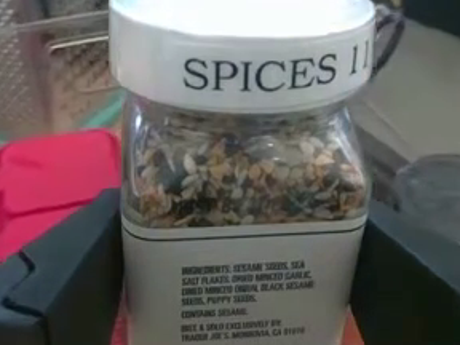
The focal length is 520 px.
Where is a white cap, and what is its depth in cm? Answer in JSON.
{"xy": [235, 40], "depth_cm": 6.8}
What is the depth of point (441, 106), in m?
1.848
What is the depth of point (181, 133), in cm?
7.9
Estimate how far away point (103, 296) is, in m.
0.084
